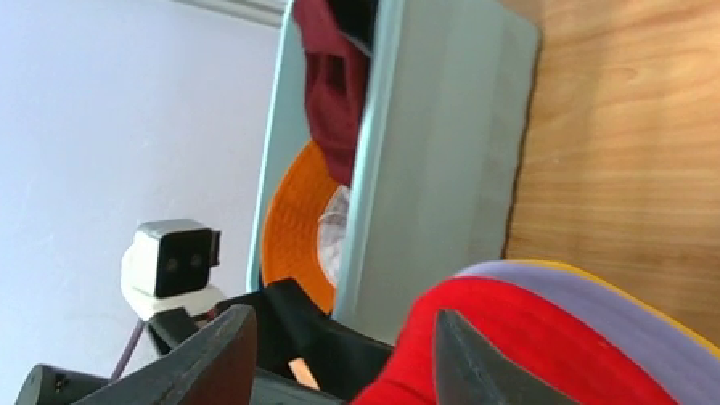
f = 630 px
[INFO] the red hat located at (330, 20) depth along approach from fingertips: 27.4 cm
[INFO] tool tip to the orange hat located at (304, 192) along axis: 33.2 cm
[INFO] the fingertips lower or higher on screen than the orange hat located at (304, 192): lower
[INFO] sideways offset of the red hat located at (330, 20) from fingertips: left by 1.8 cm
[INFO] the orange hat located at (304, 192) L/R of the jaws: left
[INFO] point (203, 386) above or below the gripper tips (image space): below
